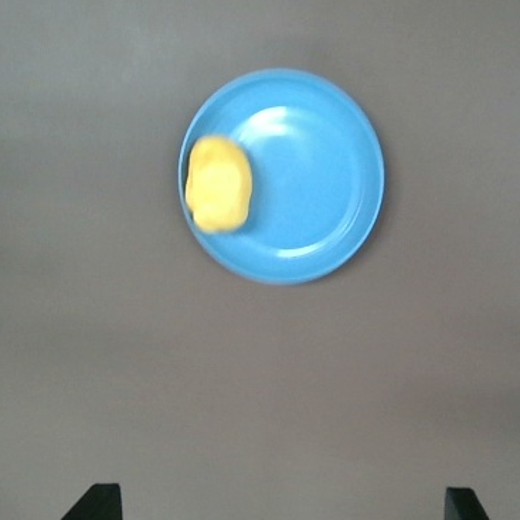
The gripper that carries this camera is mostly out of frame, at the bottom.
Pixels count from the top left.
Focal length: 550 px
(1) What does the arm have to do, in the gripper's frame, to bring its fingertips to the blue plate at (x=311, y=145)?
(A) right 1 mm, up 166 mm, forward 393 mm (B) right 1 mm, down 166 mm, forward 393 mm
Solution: A
